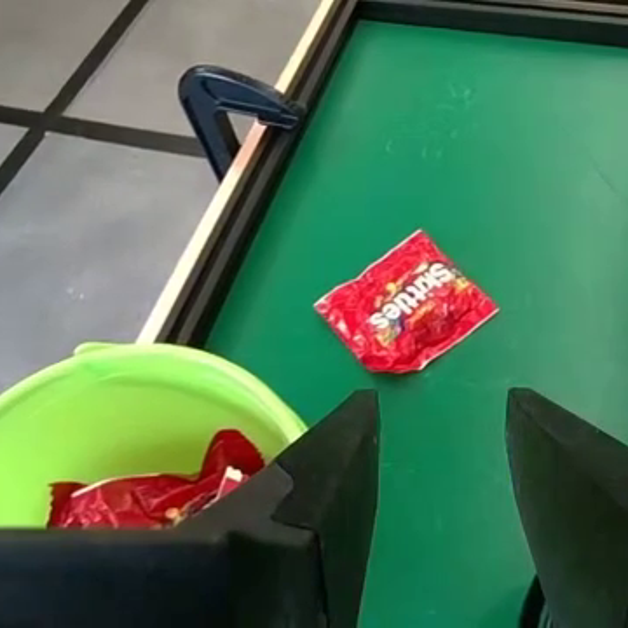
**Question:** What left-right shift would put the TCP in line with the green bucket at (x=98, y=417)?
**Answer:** 13.1 centimetres left

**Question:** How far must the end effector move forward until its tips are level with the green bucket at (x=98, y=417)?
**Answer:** About 10.3 centimetres

